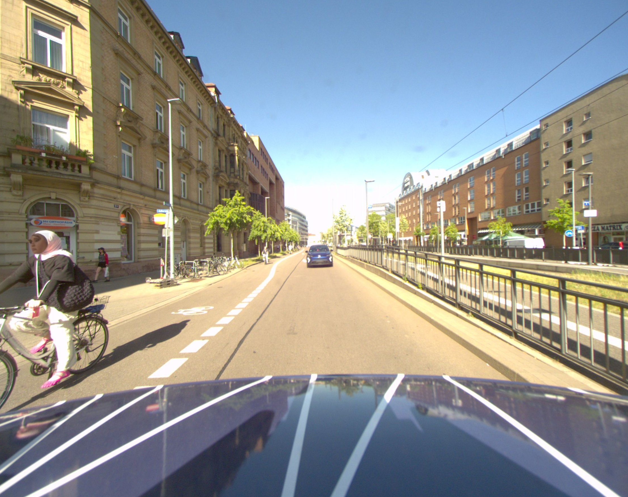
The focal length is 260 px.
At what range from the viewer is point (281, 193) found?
245 ft

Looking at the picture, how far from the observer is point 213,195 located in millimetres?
25537

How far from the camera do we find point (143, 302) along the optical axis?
8.42m

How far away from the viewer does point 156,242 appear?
16435mm

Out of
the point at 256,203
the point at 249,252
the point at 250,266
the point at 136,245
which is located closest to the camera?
the point at 136,245

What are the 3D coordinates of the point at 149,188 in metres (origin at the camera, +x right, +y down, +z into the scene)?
(-10.18, -3.72, 15.84)

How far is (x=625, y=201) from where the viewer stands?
91.2 feet

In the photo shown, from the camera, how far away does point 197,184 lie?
22124 mm

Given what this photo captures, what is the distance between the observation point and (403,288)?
7.57m

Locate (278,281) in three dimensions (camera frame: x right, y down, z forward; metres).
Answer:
(-1.69, 1.55, 12.23)

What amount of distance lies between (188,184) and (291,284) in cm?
1502

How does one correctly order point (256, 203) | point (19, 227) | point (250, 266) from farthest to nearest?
point (256, 203)
point (250, 266)
point (19, 227)

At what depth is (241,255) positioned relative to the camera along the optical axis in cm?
3327

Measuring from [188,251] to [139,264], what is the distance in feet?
19.6

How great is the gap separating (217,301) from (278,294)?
2016mm

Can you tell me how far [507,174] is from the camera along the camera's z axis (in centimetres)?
4593

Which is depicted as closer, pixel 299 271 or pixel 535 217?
pixel 299 271

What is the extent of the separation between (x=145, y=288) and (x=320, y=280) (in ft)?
24.4

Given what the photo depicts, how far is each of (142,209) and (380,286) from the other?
14336 mm

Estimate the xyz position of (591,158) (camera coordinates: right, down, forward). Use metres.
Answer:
(33.85, -10.99, 31.24)

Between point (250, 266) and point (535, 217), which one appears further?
point (535, 217)

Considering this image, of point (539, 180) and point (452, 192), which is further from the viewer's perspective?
point (452, 192)

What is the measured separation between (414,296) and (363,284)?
355 centimetres
